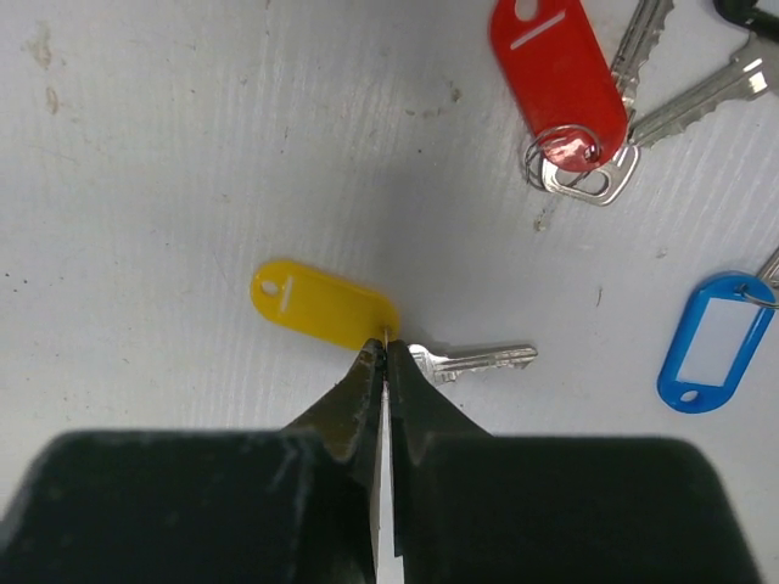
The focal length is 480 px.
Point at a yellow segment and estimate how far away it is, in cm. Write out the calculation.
Location: (320, 304)
Edges: (252, 281), (398, 333)
Span in pixels = √((398 - 252)² + (333 - 281)²) = 155 px
Actual span ≈ 5.0 cm
Depth = focal length · actual span / span in pixels = 480 · 5.0 / 155 = 15.5 cm
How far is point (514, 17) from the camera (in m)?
0.115
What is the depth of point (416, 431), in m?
0.079
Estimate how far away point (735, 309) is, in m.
0.137
